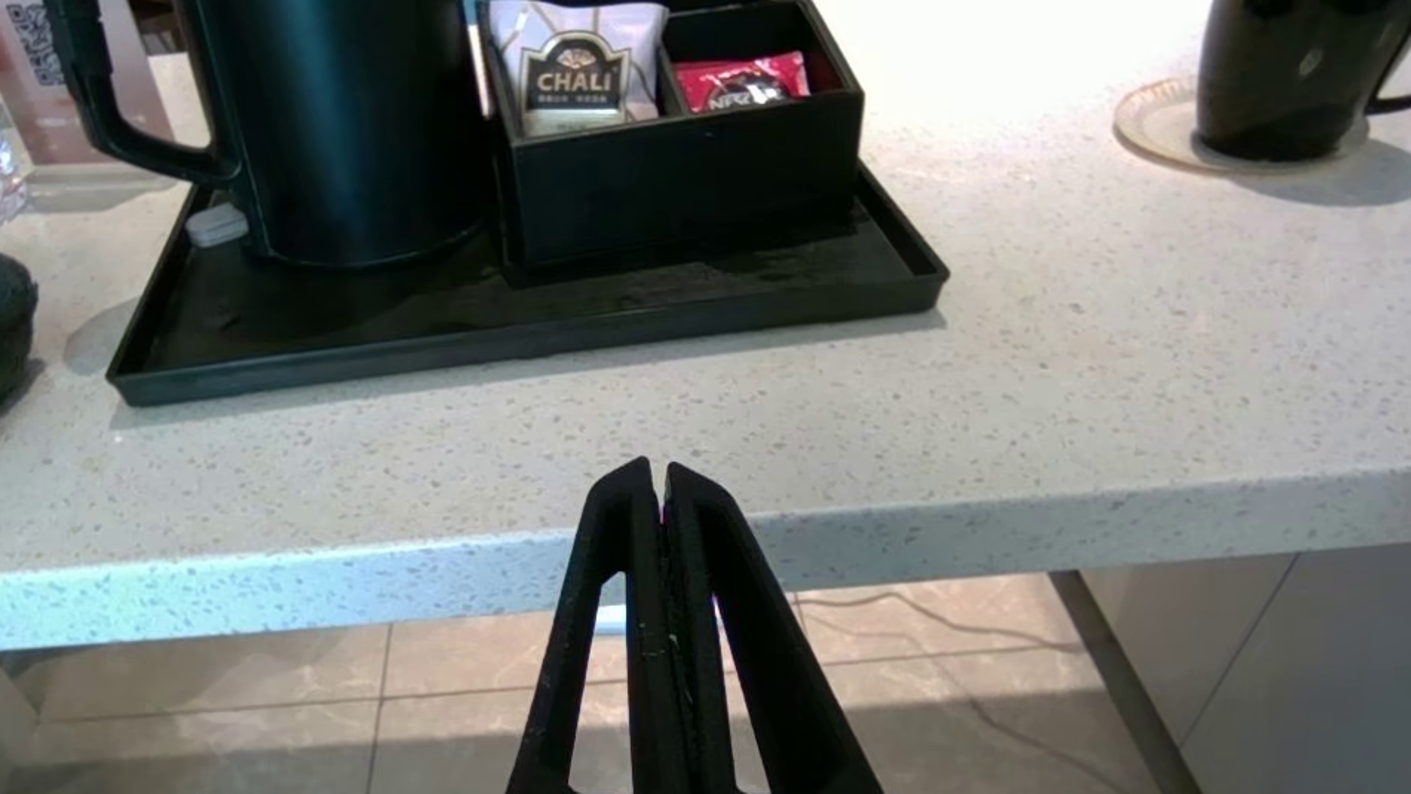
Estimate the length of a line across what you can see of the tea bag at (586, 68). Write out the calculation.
Real span ≈ 7.3 cm
Edges: (503, 68), (655, 68)
Span in the image = 655 − 503 = 152 px
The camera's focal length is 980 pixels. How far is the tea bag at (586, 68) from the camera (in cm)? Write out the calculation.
Distance = focal length × real span / span in the image = 980 × 7.3 / 152 = 47.1 cm
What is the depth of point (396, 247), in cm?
47.4
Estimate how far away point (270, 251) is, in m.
0.483
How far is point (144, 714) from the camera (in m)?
1.430
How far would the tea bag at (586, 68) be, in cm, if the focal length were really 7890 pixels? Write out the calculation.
Distance = focal length × real span / span in the image = 7890 × 7.3 / 152 = 378.9 cm
